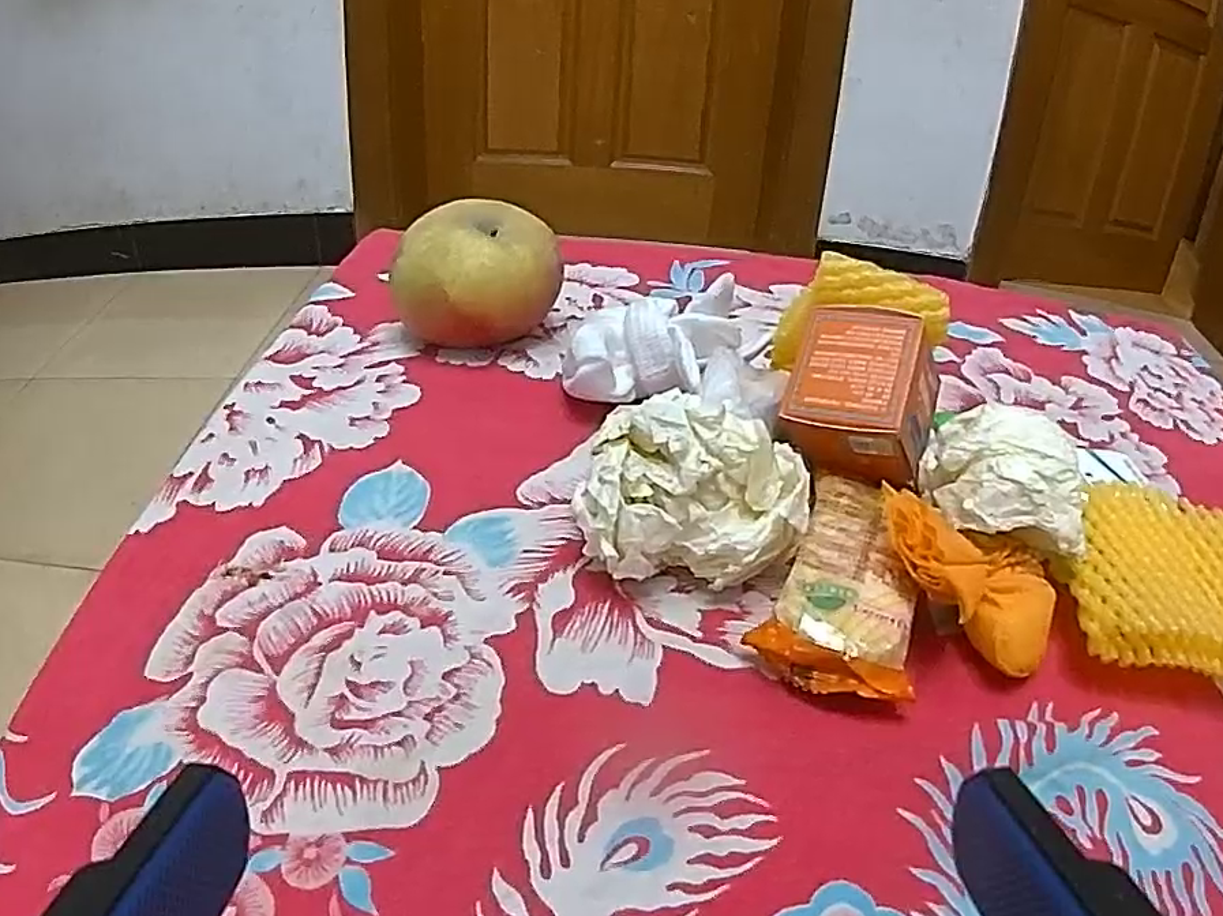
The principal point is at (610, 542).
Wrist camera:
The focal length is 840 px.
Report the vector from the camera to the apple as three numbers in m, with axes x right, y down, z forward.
(-0.054, -0.107, 0.333)
